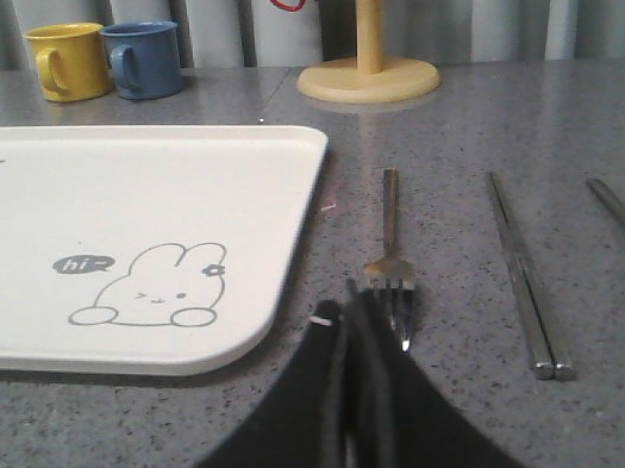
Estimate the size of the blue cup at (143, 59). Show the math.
Real size ≈ 6.8 cm
Opposite edges: (111, 63), (179, 56)
Size in the image = sqrt((179 - 111)^2 + (63 - 56)^2) = 68 px
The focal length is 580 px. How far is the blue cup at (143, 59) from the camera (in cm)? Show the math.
Distance = focal length * real size / size in the image = 580 * 6.8 / 68 = 58.0 cm
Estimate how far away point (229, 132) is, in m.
0.47
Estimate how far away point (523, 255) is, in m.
0.30
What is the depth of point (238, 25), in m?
0.71
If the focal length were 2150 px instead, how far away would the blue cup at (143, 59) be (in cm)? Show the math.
Distance = focal length * real size / size in the image = 2150 * 6.8 / 68 = 215.0 cm
